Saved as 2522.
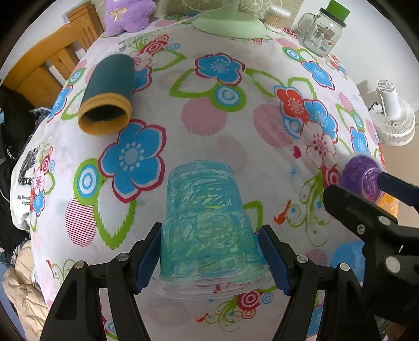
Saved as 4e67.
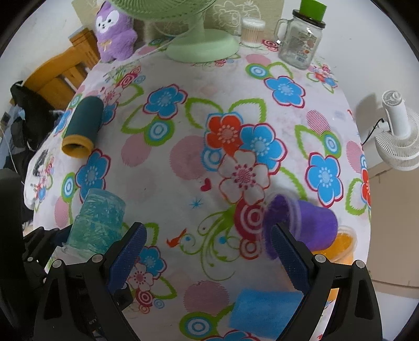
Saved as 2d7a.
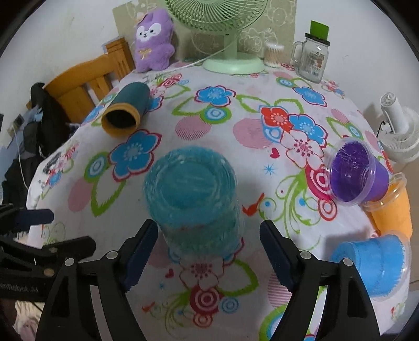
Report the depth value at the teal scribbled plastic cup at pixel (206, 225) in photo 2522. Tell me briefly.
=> I'd estimate 7.9 cm.
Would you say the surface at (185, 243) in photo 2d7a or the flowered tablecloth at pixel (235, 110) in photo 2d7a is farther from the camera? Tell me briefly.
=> The flowered tablecloth at pixel (235, 110) in photo 2d7a is the farther one.
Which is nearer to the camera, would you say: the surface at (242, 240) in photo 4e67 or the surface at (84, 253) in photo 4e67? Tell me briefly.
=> The nearer one is the surface at (84, 253) in photo 4e67.
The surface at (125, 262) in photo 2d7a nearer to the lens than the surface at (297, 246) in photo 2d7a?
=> yes
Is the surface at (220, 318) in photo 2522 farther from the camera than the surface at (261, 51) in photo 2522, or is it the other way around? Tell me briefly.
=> I think the surface at (261, 51) in photo 2522.
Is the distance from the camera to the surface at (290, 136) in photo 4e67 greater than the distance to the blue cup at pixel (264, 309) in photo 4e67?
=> yes
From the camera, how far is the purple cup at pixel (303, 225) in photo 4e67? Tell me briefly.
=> About 11.6 cm from the camera.
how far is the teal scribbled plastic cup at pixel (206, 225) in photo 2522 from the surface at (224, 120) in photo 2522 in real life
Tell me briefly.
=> Looks like 13.8 cm.
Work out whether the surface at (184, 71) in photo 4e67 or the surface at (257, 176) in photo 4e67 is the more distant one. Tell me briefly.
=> The surface at (184, 71) in photo 4e67, by depth.
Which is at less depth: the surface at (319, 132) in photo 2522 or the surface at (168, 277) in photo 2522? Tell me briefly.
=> The surface at (168, 277) in photo 2522, I think.
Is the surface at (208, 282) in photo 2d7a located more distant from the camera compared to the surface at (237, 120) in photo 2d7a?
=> no
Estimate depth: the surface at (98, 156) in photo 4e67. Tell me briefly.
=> It's 22.9 cm away.
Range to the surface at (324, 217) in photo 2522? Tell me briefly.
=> Estimated at 16.6 cm.
